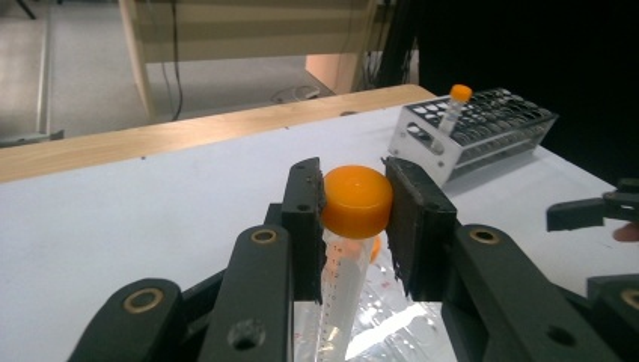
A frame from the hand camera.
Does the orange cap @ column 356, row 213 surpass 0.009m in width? Yes
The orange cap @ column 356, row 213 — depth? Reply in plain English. The distance between the lens and the orange cap @ column 356, row 213 is 95mm.
